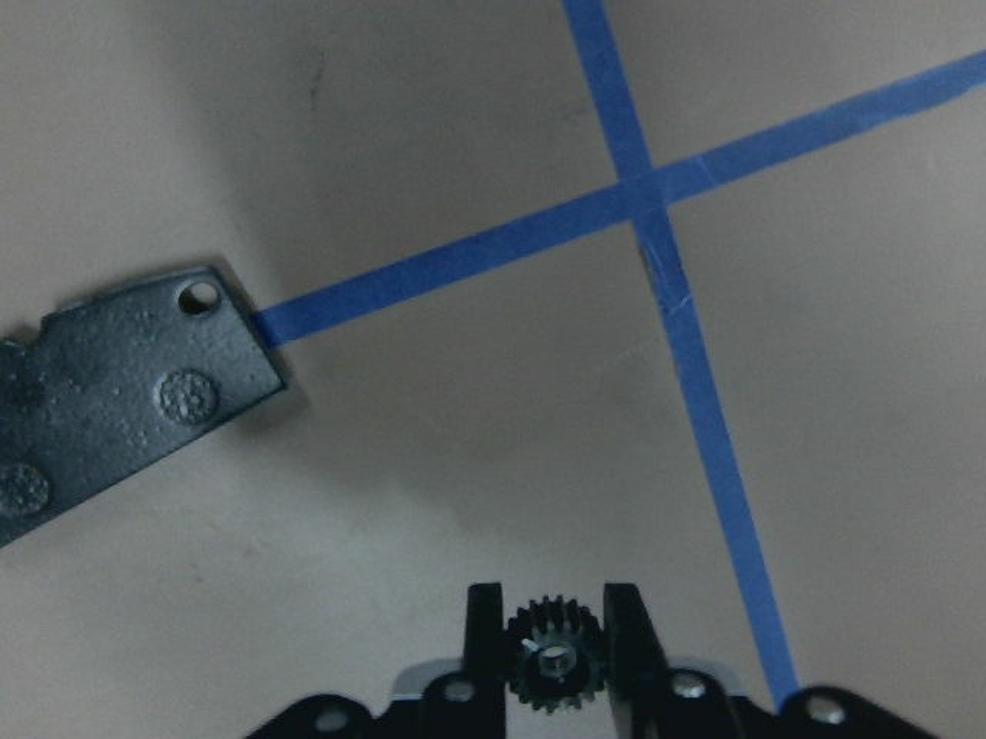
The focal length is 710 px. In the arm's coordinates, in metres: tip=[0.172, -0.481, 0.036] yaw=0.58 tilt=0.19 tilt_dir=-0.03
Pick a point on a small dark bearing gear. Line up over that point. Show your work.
Small dark bearing gear: pixel (555, 678)
Where the gripper would land: (552, 627)
Error right in the image: about -0.001 m
Error up in the image: about -0.009 m
Image right, in the arm's axes = (cos(yaw), sin(yaw)) = (cos(0.58), sin(0.58)) = (0.836, 0.548)
Image up, in the arm's axes = (-sin(yaw), cos(yaw)) = (-0.548, 0.836)
Move = error right * image right + error up * image up = -0.001 * (0.836, 0.548) + (-0.009) * (-0.548, 0.836) = (0.004, -0.008) m
New position = tip + move = (0.172, -0.481) + (0.004, -0.008) = (0.176, -0.489) m
Distance to move = sqrt(0.004^2 + (-0.008)^2) = 0.009 m
Lined up to begin with (within 0.02 m)? 0.009 < 0.02, so yes
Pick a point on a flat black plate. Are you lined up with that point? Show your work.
Flat black plate: pixel (124, 394)
Where the gripper would land: (552, 627)
Error right in the image: about -0.094 m
Error up in the image: about 0.051 m
Image right, in the arm's axes = (cos(yaw), sin(yaw)) = (cos(0.58), sin(0.58)) = (0.836, 0.548)
Image up, in the arm's axes = (-sin(yaw), cos(yaw)) = (-0.548, 0.836)
Move = error right * image right + error up * image up = -0.094 * (0.836, 0.548) + 0.051 * (-0.548, 0.836) = (-0.107, -0.009) m
New position = tip + move = (0.172, -0.481) + (-0.107, -0.009) = (0.065, -0.490) m
Distance to move = sqrt((-0.107)^2 + (-0.009)^2) = 0.107 m
Lined up (within 0.02 m)? 0.107 >= 0.02, so no
